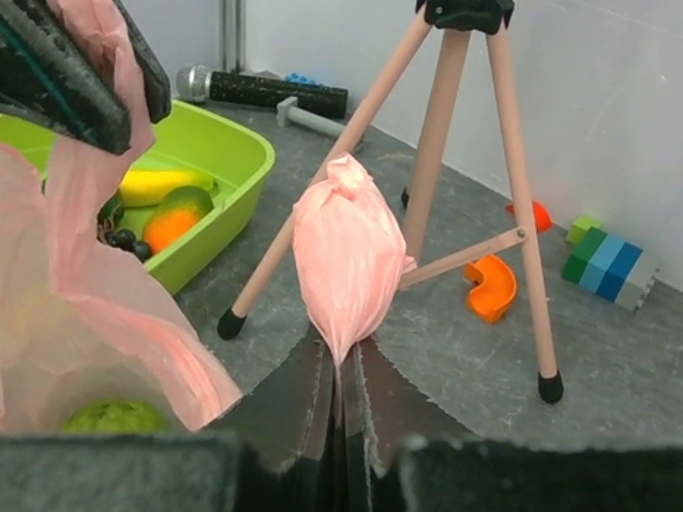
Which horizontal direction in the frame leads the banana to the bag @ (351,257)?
right

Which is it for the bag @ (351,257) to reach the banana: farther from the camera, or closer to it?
farther

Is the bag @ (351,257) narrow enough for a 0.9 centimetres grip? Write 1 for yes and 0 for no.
0

